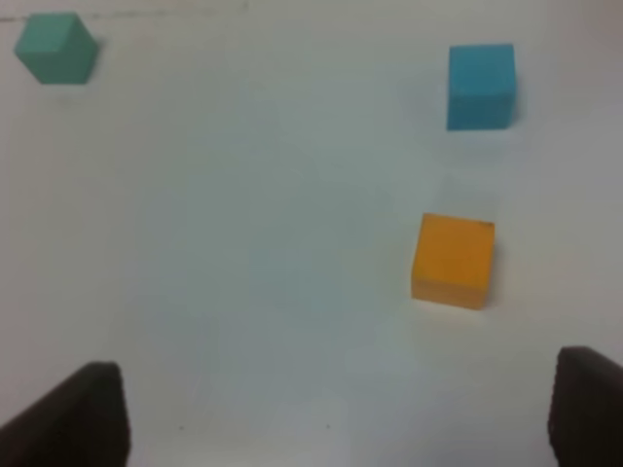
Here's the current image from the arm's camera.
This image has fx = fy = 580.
the loose orange cube at pixel column 453, row 259 breadth: 4 cm
width (the loose sky-blue cube at pixel column 482, row 85): 4 cm
